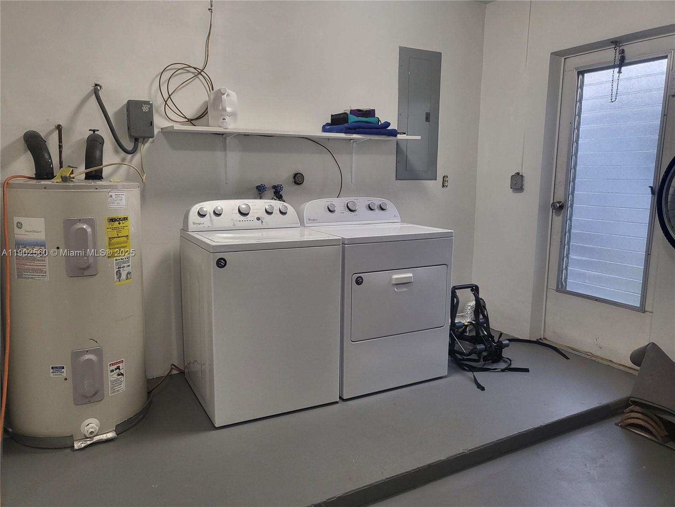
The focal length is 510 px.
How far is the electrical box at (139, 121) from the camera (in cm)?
285.8
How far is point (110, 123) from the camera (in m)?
2.733
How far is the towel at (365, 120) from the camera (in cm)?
337.3
